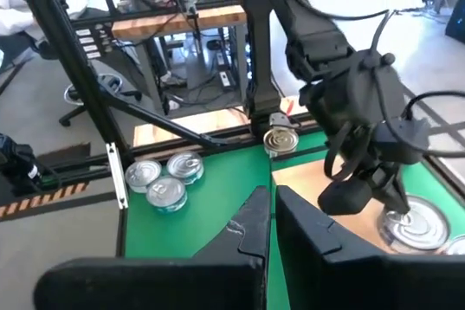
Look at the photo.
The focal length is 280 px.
[request] Which vertical edge of the frame is the closest one to the silver tin near <143, 172>, left or right?
[1] left [2] right
[reply] [1] left
[request] If only the right half of the picture were kept, would the silver tin near <143, 172> be cropped out?
[1] no [2] yes
[reply] [2] yes
